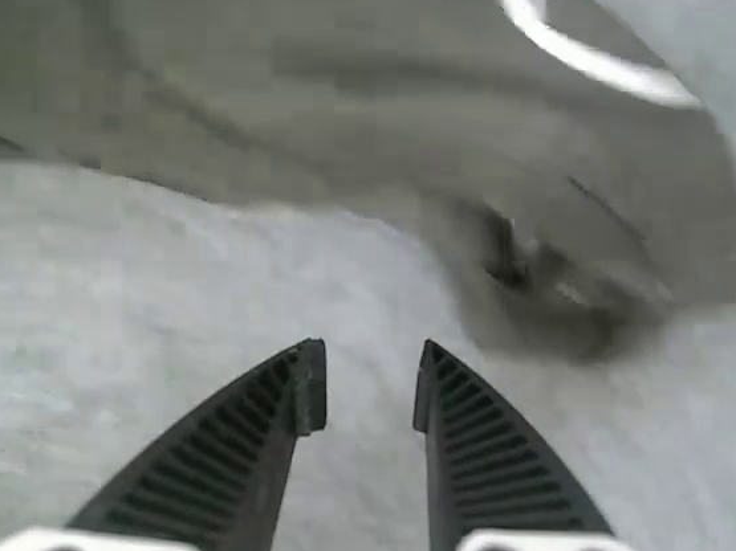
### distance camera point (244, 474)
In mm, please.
About 92 mm from the camera.

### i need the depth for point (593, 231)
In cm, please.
Point (593, 231) sits about 23.2 cm away.

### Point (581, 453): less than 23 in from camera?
Yes

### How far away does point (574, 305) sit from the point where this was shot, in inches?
Somewhere near 9.8 in.

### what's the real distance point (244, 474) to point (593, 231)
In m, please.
Just about 0.182 m.

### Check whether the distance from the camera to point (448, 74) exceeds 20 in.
No

